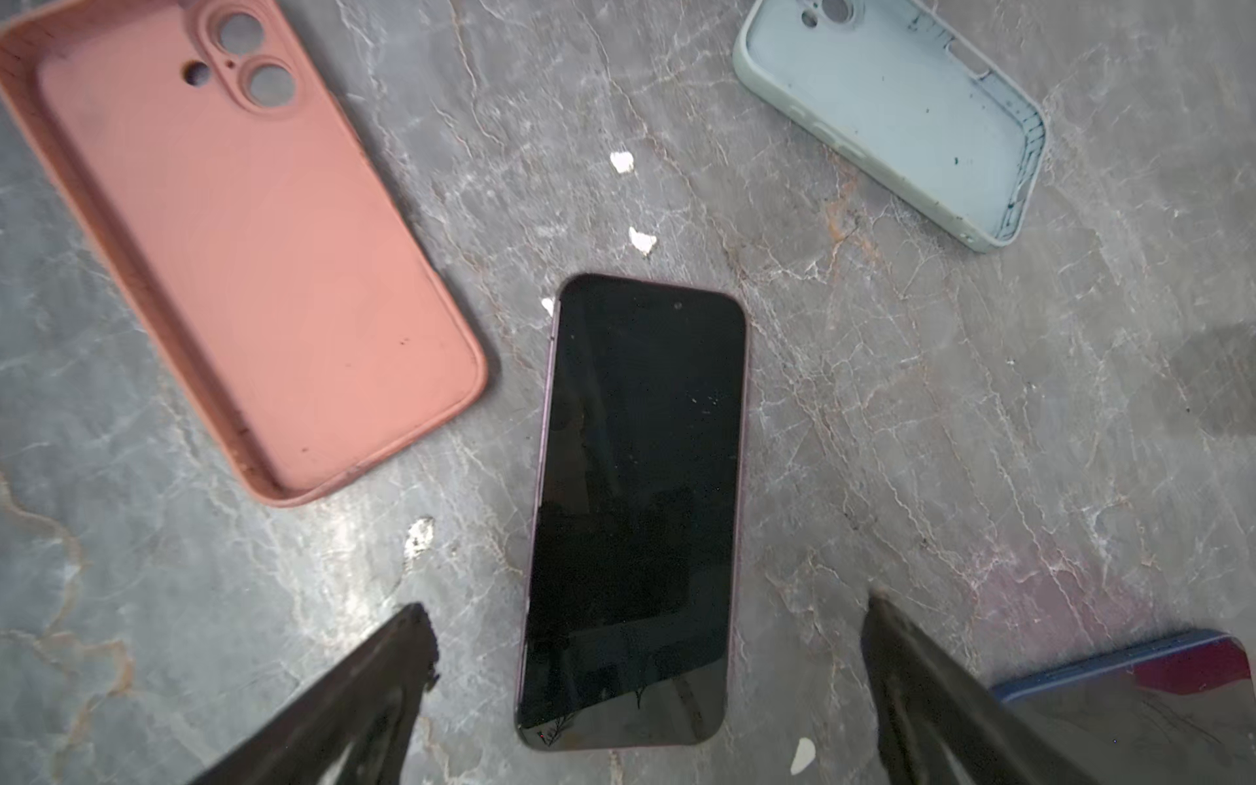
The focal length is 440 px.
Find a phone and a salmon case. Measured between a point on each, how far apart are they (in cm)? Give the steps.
Phone: pixel (632, 509), depth ≈ 15.8 cm
Salmon case: pixel (250, 272), depth ≈ 13.9 cm
Difference across the image ≈ 14.1 cm
Depth difference = 15.8 − 13.9 = 1.9 cm
Distance = √(difference across the image² + depth difference²) = √(14.1² + 1.9²) = 14.2 cm
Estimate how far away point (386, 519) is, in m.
0.142
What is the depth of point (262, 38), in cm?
14.6
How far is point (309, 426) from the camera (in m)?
0.138
